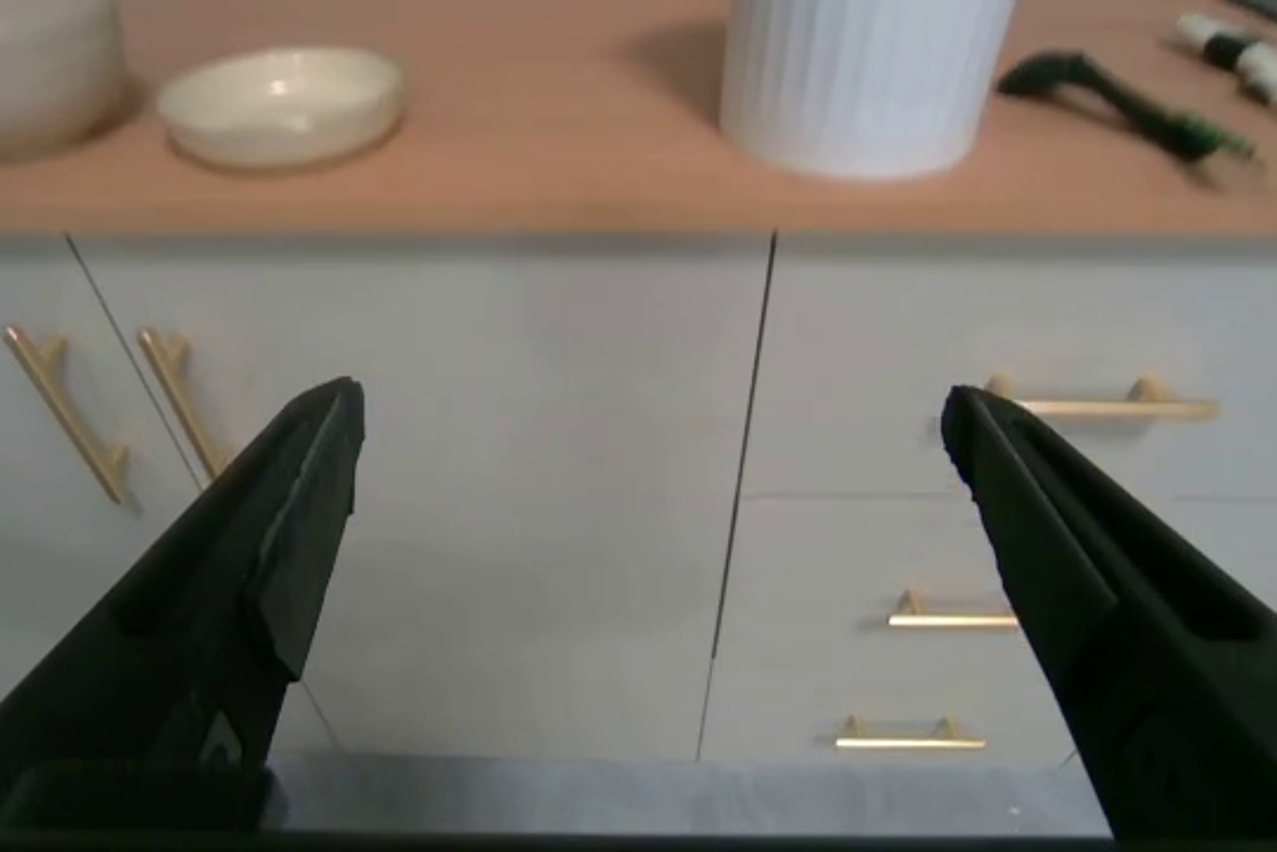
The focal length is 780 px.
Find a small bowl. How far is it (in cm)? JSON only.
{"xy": [308, 121], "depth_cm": 35.3}
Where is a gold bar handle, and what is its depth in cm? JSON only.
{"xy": [41, 356], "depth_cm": 42.1}
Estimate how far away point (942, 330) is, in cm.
40.5
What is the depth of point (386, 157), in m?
0.375
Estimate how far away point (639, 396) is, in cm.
43.7
